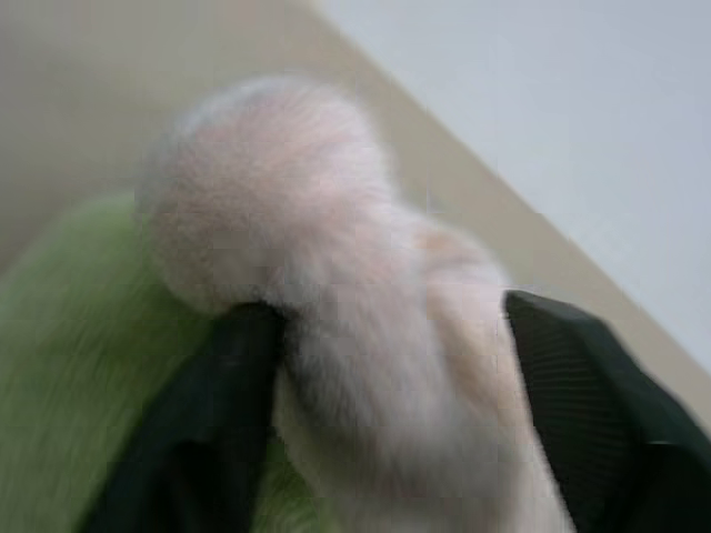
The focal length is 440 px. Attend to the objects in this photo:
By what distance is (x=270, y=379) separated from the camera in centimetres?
8.1

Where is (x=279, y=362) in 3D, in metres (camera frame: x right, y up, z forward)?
(-0.015, -0.018, 0.086)

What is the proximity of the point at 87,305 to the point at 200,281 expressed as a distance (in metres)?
0.03

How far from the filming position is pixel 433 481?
3.22 inches

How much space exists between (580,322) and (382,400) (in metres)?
0.04

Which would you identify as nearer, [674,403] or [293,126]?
[674,403]

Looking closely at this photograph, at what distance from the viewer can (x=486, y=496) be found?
0.280 ft

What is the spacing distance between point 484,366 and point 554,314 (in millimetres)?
24

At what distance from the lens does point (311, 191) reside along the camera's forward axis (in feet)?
0.27

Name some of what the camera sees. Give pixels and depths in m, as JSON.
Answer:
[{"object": "green towel", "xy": [77, 368], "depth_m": 0.092}]

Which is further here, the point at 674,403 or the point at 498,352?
the point at 498,352

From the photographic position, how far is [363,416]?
0.08 metres

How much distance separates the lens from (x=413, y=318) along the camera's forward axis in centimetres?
8.8

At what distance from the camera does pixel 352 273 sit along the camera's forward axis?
0.08m

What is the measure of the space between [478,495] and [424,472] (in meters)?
0.01

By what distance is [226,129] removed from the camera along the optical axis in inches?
3.36

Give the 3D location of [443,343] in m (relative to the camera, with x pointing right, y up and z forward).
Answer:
(0.019, -0.016, 0.097)
